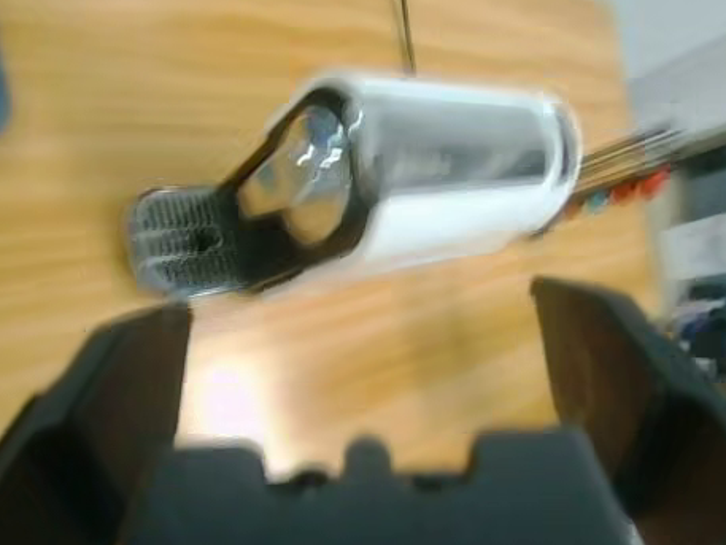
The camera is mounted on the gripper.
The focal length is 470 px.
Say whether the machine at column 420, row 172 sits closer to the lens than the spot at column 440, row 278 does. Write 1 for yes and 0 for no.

1

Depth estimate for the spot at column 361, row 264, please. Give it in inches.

11.1 inches

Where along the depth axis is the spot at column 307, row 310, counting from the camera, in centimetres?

45.5 centimetres

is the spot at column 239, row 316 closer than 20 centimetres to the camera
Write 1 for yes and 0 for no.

0

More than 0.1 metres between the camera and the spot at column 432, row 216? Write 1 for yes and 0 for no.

1

